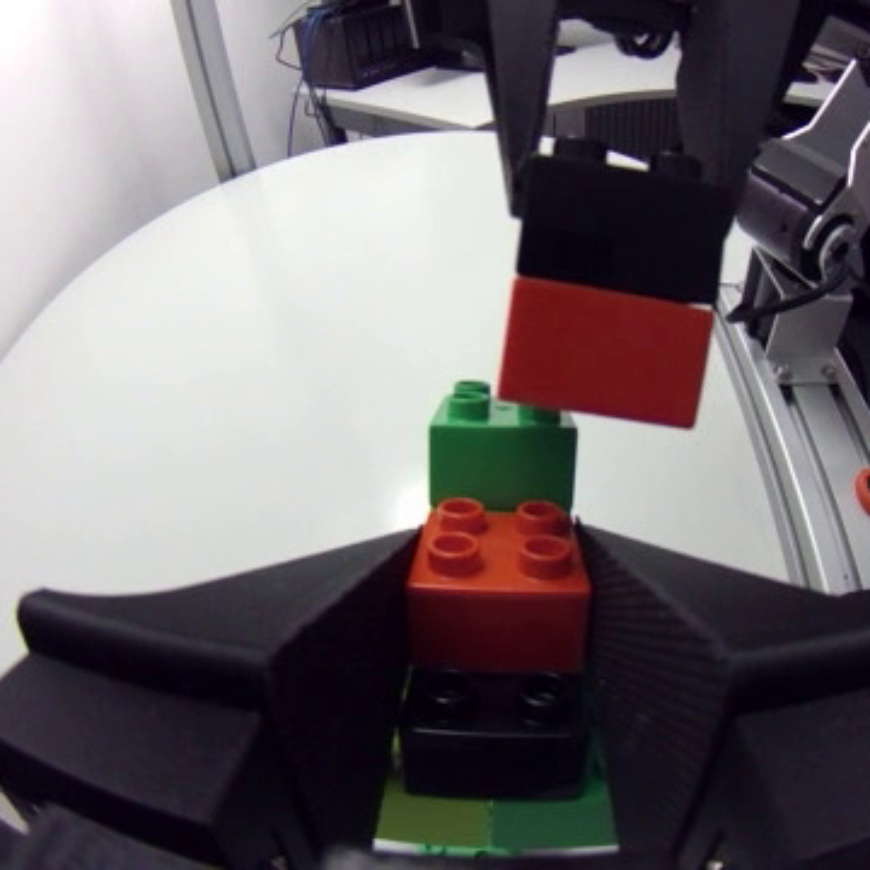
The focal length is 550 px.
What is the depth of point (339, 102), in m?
1.114
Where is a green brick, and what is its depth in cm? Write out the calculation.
Pixel: (501, 441)
Opposite edges: (428, 447), (576, 447)
Size in the image = 576 - 428 = 148 px
Actual size ≈ 3.1 cm
Depth = focal length × actual size / size in the image = 550 × 3.1 / 148 = 11.5 cm
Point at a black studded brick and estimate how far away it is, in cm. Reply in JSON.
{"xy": [499, 723], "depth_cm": 7.7}
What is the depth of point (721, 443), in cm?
35.4
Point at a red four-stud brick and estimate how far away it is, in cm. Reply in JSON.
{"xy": [499, 554], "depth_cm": 9.7}
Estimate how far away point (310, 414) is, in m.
0.407
